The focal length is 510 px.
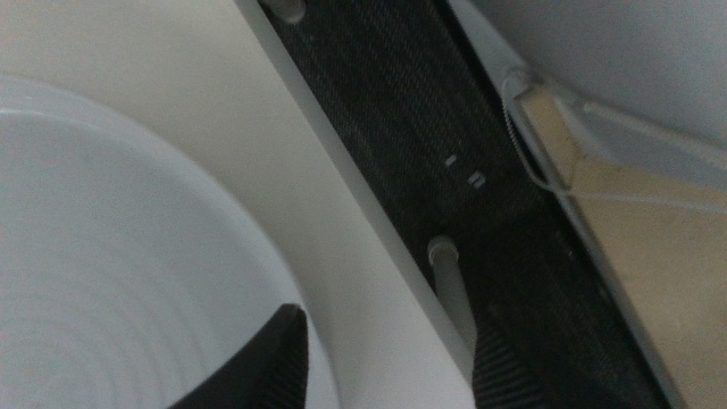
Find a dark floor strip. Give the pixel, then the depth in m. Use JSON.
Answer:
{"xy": [420, 102], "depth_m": 0.810}

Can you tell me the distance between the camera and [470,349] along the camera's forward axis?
0.548 feet

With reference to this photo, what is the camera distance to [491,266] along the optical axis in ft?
2.79

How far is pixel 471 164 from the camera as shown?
82.2 cm

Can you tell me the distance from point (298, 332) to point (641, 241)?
0.80 metres

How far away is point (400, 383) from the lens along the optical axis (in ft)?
0.51

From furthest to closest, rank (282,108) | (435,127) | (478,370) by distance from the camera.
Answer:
(435,127) → (282,108) → (478,370)

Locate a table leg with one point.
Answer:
(449,273)

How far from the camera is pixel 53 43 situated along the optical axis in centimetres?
14.3

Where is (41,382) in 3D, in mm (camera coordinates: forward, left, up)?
(165, 101, -56)

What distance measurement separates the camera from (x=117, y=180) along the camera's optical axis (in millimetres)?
151

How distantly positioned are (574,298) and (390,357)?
786mm

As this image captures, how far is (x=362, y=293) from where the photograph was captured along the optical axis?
15.0cm

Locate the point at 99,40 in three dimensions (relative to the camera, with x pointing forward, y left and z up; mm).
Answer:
(142, 71, 46)

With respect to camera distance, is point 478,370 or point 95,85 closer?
point 478,370

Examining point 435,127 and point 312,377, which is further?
point 435,127

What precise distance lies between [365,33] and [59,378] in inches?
28.29

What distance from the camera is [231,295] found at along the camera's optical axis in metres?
0.15

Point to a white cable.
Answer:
(636, 124)

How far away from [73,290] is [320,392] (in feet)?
0.27
